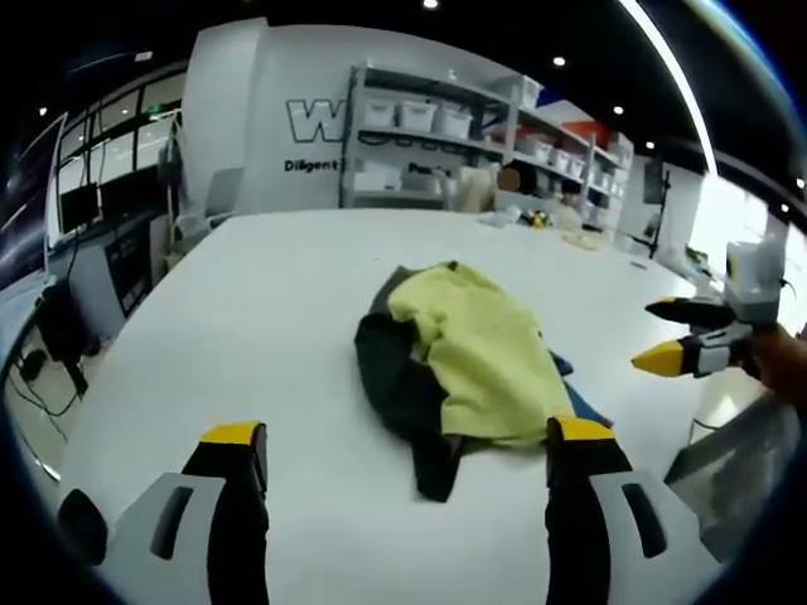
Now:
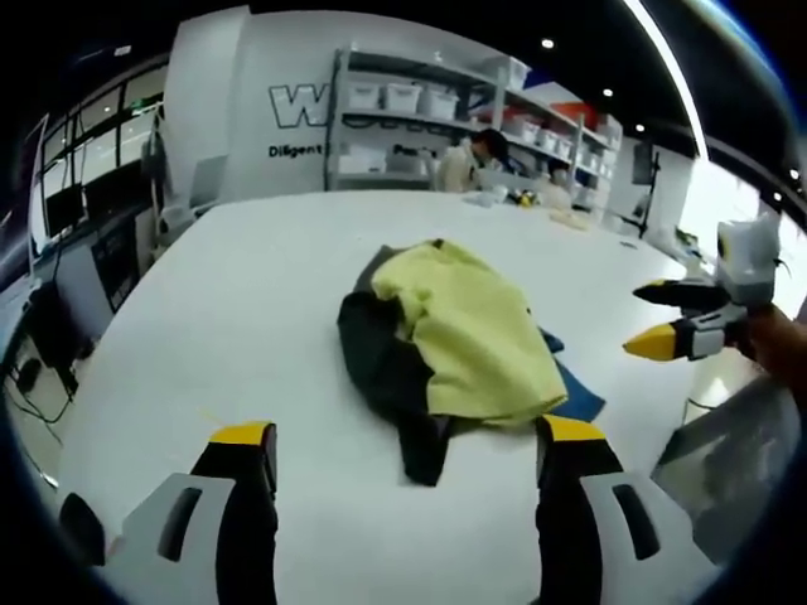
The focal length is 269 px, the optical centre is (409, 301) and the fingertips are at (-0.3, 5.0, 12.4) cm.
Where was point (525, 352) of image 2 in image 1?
[535, 374]
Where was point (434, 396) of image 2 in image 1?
[448, 416]
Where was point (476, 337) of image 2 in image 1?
[488, 359]
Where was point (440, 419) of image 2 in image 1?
[453, 439]
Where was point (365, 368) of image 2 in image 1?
[381, 388]
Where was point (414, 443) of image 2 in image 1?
[426, 460]
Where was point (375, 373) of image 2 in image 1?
[391, 393]
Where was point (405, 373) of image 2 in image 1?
[420, 394]
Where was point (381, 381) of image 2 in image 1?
[397, 402]
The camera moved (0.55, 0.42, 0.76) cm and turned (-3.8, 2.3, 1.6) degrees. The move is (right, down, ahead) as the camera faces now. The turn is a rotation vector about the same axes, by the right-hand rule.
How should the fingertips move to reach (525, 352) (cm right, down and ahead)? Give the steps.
Same point in image 1: (535, 374)
Lens distortion: small
Corrected for the turn = (535, 374) rotated by (3.8, -2.3, -1.6) degrees = (522, 351)
Shift in x = 522 - 525 = -3 px, too small to triangulate
Depth ~ 23.1 cm
Right of the camera ~ 10.8 cm
Down from the camera ~ 4.7 cm
Offset = (right, down, depth) - fingertips = (10.8, 4.7, 23.1) - (-0.3, 5.0, 12.4) = (11.1, -0.3, 10.7) cm
Would the fingertips close on that exact spot? no
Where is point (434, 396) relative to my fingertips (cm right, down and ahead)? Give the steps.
Same point in image 1: (448, 416)
Lens distortion: small
Corrected for the turn = (448, 416) rotated by (3.8, -2.3, -1.6) degrees = (439, 394)
Shift in x = 439 - 434 = 5 px, too small to triangulate
Depth ~ 19.4 cm
Right of the camera ~ 1.9 cm
Down from the camera ~ 7.2 cm
Offset = (right, down, depth) - fingertips = (1.9, 7.2, 19.4) - (-0.3, 5.0, 12.4) = (2.2, 2.2, 7.0) cm
Would the fingertips close on that exact spot? no
